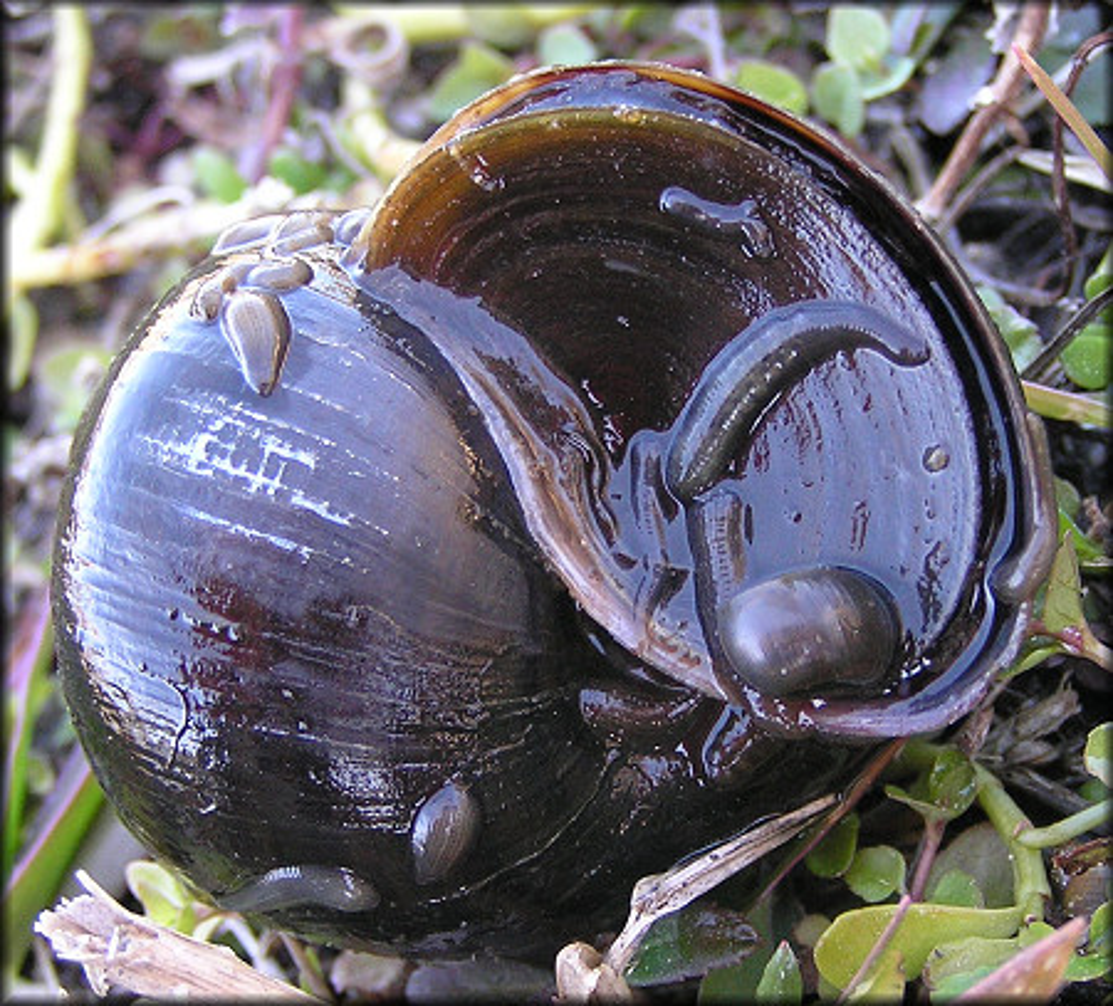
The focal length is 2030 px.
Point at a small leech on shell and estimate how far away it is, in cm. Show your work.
Pixel: (767, 374)
Edges: (666, 465), (871, 307)
Span in pixels = √((871 - 666)² + (465 - 307)²) = 259 px
Physical span ≈ 1.7 cm
Distance = focal length × physical span / span in pixels = 2030 × 1.7 / 259 = 13.3 cm
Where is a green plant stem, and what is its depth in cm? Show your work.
Pixel: (1020, 853)
Edges: (975, 762), (1042, 918)
Span in pixels = √((1042 - 975)² + (918 - 762)²) = 170 px
Physical span ≈ 1.2 cm
Distance = focal length × physical span / span in pixels = 2030 × 1.2 / 170 = 14.3 cm
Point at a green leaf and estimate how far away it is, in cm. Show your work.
Pixel: (906, 935)
Edges: (814, 955), (1022, 910)
Span in pixels = √((1022 - 814)² + (955 - 910)²) = 213 px
Physical span ≈ 1.4 cm
Distance = focal length × physical span / span in pixels = 2030 × 1.4 / 213 = 13.3 cm
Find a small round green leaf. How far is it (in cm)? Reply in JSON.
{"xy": [839, 97], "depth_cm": 17.6}
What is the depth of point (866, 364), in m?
0.133
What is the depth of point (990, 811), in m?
0.142
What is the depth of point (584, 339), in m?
0.140
